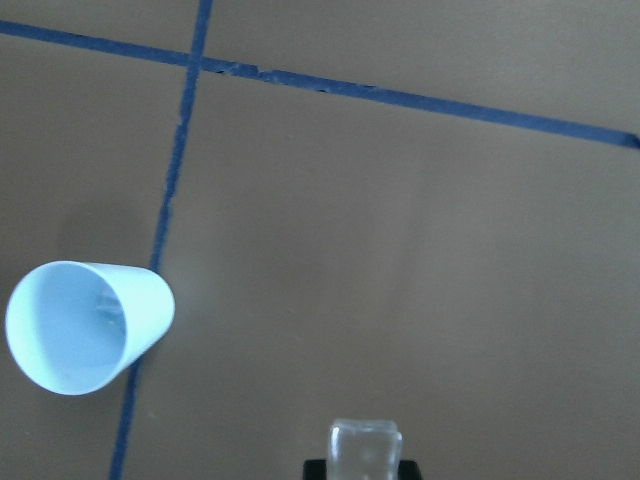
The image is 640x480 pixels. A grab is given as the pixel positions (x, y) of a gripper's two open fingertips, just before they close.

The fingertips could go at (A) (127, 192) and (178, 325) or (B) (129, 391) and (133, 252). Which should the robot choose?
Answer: B

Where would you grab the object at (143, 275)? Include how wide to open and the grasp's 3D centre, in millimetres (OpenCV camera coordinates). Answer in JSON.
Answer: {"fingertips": [[86, 251], [126, 380]], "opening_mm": 90, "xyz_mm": [-143, 51, 308]}

